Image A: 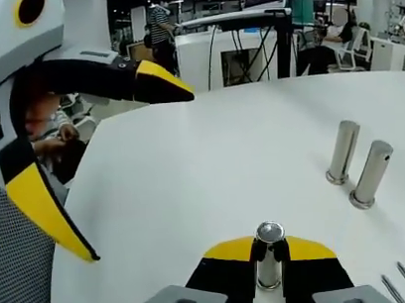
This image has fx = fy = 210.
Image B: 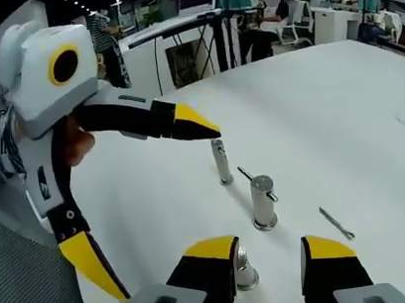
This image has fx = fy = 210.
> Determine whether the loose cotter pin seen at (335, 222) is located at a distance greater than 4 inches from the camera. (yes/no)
yes
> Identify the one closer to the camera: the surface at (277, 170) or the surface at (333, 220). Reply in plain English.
Measured from the camera, the closer of the surface at (277, 170) and the surface at (333, 220) is the surface at (333, 220).
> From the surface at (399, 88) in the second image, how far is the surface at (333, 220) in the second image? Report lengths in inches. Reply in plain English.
Straight-line distance, the surface at (399, 88) in the second image to the surface at (333, 220) in the second image: 17.9 inches.
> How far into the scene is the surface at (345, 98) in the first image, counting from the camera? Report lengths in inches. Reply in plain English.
From where the picture was taken, the surface at (345, 98) in the first image is about 13.5 inches away.
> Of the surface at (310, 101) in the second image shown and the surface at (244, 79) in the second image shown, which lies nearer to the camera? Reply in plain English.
Out of the surface at (310, 101) in the second image shown and the surface at (244, 79) in the second image shown, closest to the camera is the surface at (310, 101) in the second image shown.
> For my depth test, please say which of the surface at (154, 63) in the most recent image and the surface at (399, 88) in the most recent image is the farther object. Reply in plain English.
Of the pair the surface at (154, 63) in the most recent image and the surface at (399, 88) in the most recent image, the one farther out is the surface at (154, 63) in the most recent image.
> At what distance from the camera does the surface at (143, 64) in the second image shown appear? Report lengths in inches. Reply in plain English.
The distance from the camera to the surface at (143, 64) in the second image shown is 68.8 inches.
